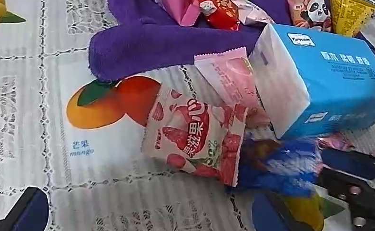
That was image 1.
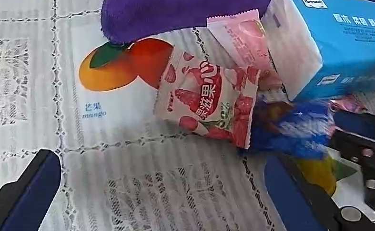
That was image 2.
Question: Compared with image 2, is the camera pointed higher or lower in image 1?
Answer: higher

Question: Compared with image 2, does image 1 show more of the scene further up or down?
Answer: up

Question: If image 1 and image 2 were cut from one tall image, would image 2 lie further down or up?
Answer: down

